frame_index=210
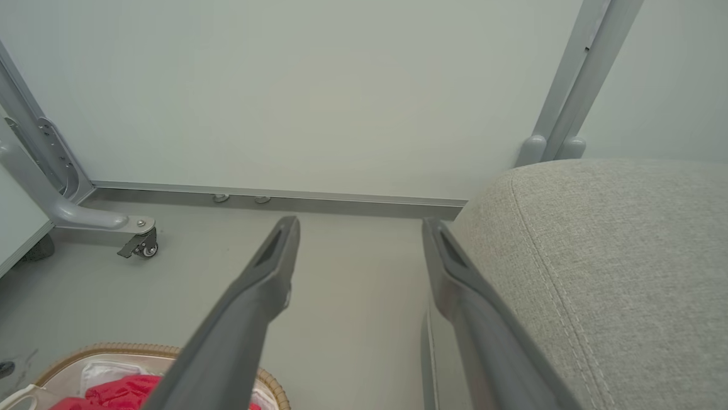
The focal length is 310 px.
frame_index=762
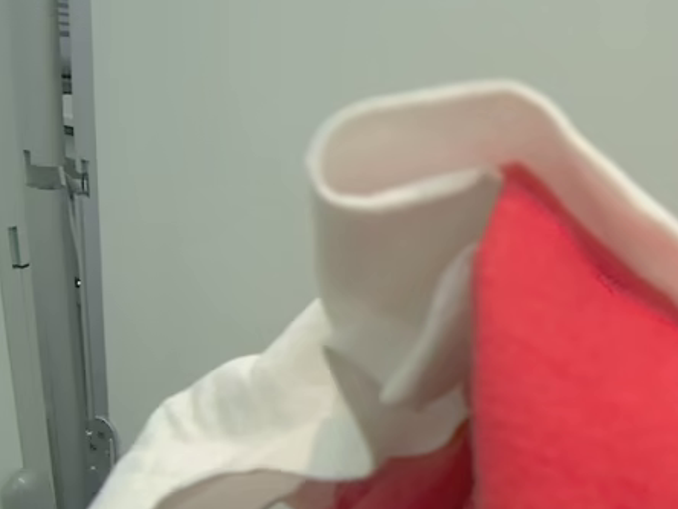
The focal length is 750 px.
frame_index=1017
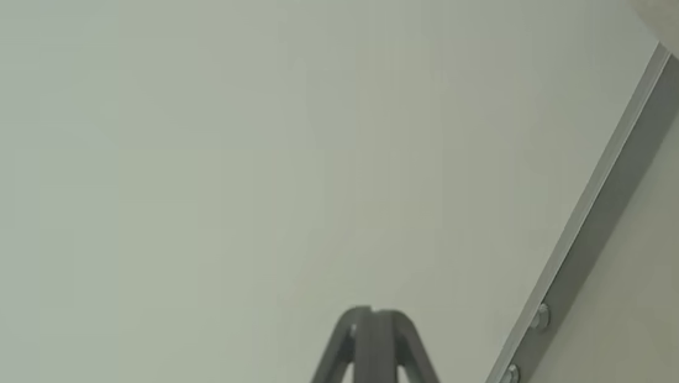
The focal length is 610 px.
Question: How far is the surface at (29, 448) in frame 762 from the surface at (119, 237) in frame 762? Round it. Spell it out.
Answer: Twenty-one centimetres

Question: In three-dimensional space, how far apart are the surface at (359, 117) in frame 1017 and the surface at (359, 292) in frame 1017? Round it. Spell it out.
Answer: Twenty-one centimetres

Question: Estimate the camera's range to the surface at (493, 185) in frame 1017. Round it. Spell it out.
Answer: Sixty-nine centimetres

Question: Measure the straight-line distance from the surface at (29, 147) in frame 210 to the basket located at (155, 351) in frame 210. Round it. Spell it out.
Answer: Fifty-seven centimetres

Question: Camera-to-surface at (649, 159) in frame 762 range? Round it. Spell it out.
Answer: Fifty-two centimetres

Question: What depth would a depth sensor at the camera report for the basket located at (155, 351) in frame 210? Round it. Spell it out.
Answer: Thirty-four centimetres

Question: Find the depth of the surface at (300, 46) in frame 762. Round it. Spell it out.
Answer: Sixty-five centimetres

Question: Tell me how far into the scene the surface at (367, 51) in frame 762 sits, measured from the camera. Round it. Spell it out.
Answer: Sixty-two centimetres

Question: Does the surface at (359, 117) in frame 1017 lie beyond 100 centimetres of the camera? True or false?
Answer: False

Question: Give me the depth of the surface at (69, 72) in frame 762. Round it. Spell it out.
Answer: Seventy-seven centimetres

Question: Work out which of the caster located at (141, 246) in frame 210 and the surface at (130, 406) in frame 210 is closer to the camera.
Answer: The surface at (130, 406) in frame 210

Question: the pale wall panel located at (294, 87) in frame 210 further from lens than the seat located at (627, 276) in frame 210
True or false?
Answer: True

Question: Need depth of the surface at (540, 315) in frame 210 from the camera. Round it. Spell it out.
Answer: Twenty-one centimetres

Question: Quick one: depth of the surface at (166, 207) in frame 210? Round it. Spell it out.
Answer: Seventy-three centimetres

